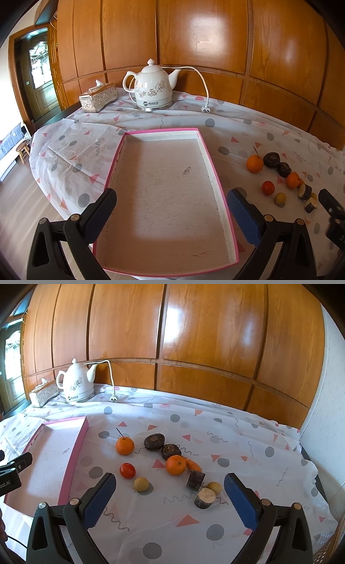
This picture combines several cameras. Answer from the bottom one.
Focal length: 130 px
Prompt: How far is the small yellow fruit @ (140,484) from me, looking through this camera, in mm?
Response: 207

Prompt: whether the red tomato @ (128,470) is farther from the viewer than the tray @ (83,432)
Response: no

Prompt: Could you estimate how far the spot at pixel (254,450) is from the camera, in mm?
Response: 319

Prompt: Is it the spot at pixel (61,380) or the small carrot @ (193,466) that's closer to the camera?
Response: small carrot @ (193,466)

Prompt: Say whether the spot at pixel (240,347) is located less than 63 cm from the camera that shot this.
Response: yes

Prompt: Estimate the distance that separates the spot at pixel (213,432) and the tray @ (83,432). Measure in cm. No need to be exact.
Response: 37

